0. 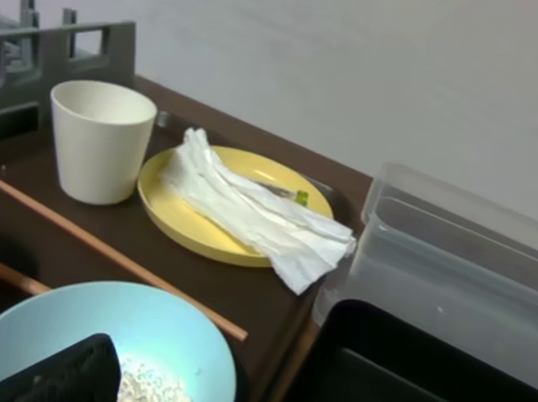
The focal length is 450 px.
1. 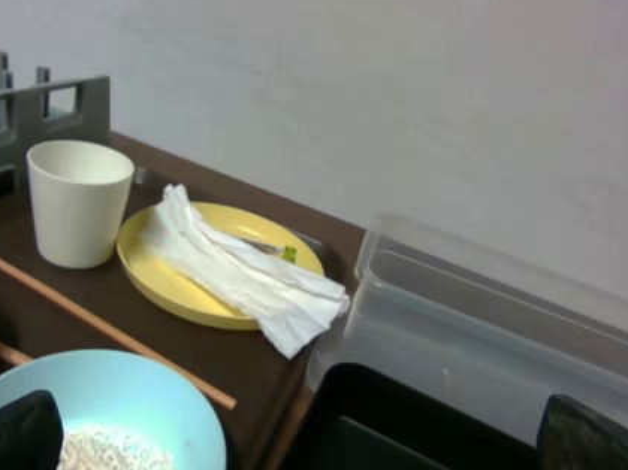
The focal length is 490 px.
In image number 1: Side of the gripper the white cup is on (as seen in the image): left
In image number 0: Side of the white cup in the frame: left.
